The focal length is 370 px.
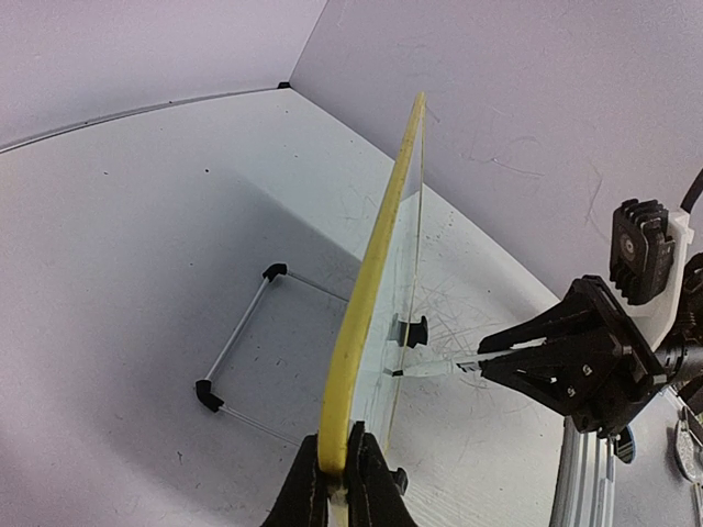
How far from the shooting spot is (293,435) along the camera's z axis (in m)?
0.259

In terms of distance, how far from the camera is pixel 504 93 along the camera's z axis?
0.566m

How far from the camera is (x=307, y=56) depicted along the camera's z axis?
2.355 ft

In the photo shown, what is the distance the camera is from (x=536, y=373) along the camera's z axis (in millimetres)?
202

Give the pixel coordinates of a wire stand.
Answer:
[230, 344]

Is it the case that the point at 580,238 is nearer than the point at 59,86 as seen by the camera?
No

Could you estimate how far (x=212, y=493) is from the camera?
203 mm

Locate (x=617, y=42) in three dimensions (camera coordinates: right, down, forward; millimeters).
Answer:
(449, -350, 426)

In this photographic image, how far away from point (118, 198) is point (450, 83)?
22.11 inches

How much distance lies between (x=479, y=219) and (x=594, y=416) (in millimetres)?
531

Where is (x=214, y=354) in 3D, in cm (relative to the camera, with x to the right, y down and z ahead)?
(-10.0, 7.6, 27.6)

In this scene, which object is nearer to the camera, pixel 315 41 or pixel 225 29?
pixel 225 29

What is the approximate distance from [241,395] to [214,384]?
0.022 metres

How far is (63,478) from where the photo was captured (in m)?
0.160

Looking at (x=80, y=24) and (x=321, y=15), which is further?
(x=321, y=15)

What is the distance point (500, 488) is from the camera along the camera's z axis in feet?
0.961

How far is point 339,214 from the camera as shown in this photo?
1.577 ft

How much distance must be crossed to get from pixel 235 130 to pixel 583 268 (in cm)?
64.8
